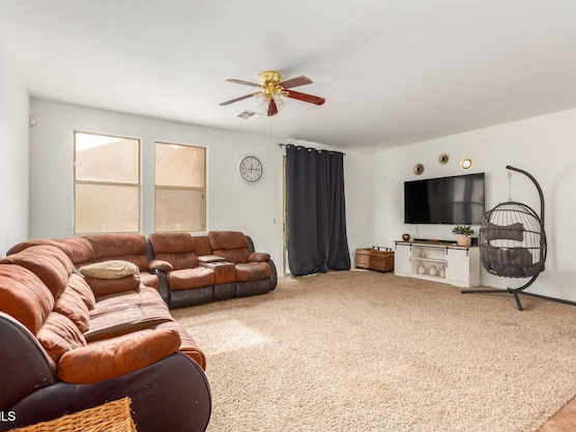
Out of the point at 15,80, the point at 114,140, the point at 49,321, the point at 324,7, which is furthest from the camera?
the point at 114,140

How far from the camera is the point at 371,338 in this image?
2983mm

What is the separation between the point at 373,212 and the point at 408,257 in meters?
1.48

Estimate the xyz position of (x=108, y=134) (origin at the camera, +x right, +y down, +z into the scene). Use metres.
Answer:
(-2.44, -1.11, 4.26)

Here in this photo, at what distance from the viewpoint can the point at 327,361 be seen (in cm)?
250

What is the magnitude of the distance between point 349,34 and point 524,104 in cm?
300

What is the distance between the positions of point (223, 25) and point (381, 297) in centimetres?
371

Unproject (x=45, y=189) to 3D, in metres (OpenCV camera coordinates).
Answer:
(-2.99, -0.33, 3.84)

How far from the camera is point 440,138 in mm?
5945

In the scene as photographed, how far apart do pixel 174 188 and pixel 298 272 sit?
2.63 m

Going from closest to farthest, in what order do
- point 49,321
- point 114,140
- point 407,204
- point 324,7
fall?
point 49,321
point 324,7
point 114,140
point 407,204

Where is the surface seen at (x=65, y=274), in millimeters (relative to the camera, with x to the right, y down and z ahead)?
(-1506, 392, 2121)

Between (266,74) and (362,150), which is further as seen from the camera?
(362,150)

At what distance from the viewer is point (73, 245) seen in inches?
128

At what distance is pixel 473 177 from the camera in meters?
5.37

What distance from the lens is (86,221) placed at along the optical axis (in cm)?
417

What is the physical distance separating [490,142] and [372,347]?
419 centimetres

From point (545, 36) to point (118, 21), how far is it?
10.7 feet

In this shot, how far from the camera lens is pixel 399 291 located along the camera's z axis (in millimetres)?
4823

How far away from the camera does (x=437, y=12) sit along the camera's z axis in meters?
2.29

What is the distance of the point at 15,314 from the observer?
112cm

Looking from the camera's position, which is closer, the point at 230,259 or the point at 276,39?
the point at 276,39
